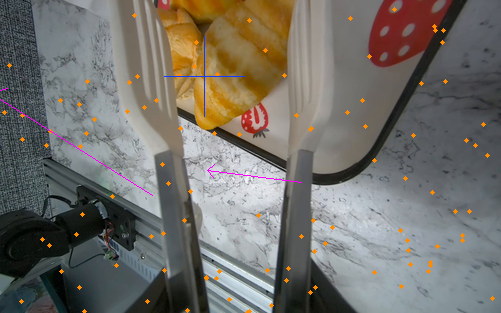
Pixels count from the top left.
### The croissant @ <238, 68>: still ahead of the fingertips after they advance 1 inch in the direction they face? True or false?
True

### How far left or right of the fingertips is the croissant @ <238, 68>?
Left 0.4 inches

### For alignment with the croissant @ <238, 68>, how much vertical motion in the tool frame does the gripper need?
Up 3.2 inches

